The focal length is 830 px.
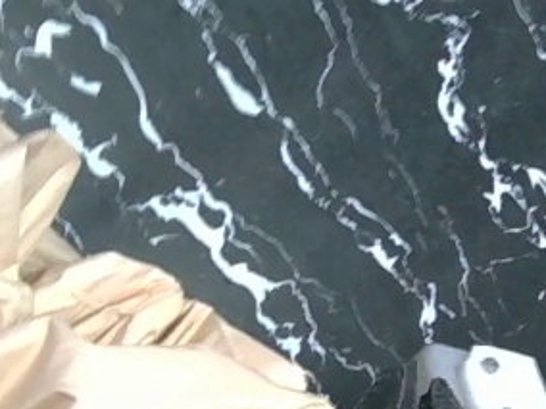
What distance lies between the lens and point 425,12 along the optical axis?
0.43 meters

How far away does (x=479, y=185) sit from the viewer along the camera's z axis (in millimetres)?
435

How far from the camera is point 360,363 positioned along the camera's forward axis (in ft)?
1.24

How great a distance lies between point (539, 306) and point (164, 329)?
0.25 metres

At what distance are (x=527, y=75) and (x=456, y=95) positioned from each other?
0.06 metres

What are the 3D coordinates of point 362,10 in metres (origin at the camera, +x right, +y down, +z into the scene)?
(0.044, -0.093, 0.408)

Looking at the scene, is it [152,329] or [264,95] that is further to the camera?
[264,95]

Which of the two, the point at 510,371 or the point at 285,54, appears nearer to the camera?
the point at 510,371

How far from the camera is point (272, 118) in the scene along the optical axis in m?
0.37

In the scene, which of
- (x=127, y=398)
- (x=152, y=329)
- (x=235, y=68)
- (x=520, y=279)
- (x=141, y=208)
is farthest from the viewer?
(x=520, y=279)

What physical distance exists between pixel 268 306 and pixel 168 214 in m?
0.06

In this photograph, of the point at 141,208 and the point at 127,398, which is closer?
the point at 127,398

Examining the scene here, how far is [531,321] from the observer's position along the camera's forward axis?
0.44 m

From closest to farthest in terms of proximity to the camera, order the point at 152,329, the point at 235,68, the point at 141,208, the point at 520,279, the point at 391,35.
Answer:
the point at 152,329 < the point at 141,208 < the point at 235,68 < the point at 391,35 < the point at 520,279

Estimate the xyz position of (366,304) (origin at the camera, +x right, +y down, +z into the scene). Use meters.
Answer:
(0.044, 0.047, 0.385)

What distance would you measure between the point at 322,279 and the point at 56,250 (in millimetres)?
118

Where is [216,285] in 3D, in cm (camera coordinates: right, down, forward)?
(-2.2, 3.3, 34.6)

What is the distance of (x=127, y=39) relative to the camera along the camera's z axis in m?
0.34

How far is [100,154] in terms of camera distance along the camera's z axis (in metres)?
0.33

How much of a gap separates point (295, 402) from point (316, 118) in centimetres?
17.7

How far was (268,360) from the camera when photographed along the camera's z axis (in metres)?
0.26

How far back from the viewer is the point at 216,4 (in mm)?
366
